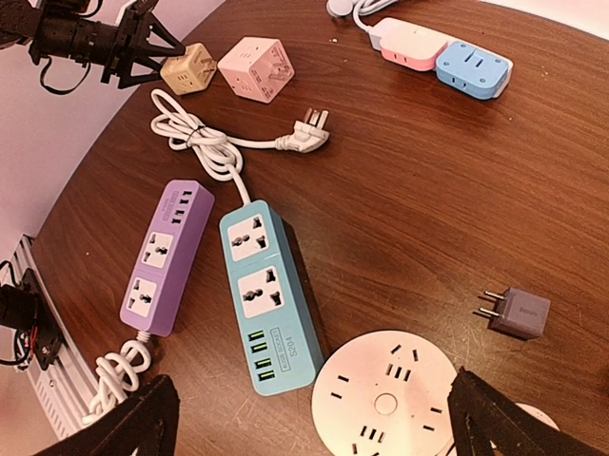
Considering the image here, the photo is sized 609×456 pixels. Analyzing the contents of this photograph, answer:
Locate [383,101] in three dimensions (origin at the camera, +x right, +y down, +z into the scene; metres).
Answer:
(0.080, -0.133, 0.321)

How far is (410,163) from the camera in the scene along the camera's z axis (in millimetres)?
281

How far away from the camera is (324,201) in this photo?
292mm

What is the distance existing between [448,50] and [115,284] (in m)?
0.449

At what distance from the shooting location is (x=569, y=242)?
20.6cm

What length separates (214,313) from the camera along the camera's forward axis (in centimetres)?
28.1

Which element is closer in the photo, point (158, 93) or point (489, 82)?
point (489, 82)

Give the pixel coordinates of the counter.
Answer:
(428, 190)

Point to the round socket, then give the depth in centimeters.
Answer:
[390, 399], 18.3 centimeters

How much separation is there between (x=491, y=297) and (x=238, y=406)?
221 millimetres

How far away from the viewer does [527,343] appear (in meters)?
0.191

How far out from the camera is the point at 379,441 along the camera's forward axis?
0.174 meters

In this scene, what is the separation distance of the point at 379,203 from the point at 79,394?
41.1cm

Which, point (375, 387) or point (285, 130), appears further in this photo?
point (285, 130)

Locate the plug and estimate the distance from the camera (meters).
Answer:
(519, 313), 0.179 meters

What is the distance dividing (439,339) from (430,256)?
6.5cm

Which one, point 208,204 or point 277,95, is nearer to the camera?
point 208,204

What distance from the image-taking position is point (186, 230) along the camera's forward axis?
0.299 meters

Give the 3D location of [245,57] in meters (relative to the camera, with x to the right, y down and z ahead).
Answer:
(-0.073, -0.195, 0.333)

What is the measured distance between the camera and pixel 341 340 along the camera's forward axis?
0.238m
